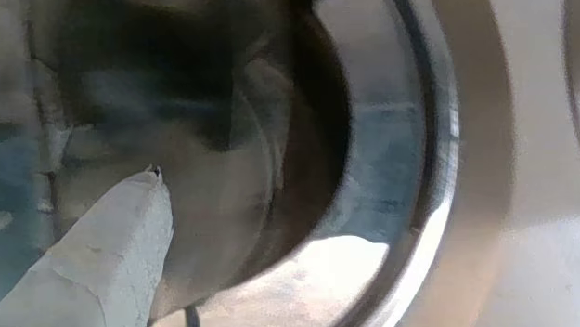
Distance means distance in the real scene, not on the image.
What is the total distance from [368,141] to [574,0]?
149 mm

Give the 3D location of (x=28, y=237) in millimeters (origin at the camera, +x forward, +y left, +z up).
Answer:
(220, 92, -27)

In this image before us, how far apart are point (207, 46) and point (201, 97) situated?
0.068 feet

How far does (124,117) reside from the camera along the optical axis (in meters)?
0.24

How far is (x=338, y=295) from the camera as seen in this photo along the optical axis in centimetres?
24.8

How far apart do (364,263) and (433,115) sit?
3.04 inches

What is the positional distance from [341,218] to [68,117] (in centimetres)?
11.2

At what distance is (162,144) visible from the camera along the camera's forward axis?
0.24 m

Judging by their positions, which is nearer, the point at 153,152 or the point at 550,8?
the point at 153,152

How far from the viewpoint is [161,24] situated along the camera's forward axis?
0.25 m

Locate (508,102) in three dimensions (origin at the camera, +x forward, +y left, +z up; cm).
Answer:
(29.5, -10.8, 3.0)

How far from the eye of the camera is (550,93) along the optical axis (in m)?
0.31

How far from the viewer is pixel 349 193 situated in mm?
260

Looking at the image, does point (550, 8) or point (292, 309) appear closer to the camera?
point (292, 309)

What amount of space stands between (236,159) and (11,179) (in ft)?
0.27

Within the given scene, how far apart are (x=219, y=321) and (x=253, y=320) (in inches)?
0.53

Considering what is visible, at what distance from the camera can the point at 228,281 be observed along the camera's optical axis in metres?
0.24

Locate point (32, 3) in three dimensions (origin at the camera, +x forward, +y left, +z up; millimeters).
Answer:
(234, 92, 57)

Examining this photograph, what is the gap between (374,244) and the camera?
0.26 meters

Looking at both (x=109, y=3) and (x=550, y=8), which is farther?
(x=550, y=8)

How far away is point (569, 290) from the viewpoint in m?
0.29
